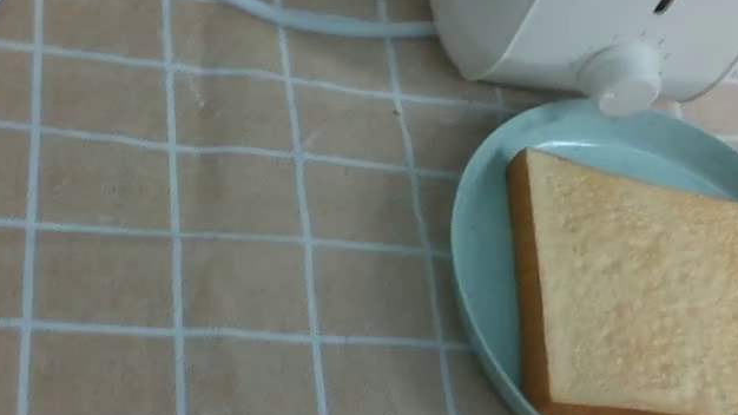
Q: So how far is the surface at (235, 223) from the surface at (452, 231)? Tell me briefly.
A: They're about 7.9 cm apart.
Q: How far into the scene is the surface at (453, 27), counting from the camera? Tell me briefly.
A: That's 42.8 cm.
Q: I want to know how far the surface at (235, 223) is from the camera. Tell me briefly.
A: Somewhere near 37.9 cm.
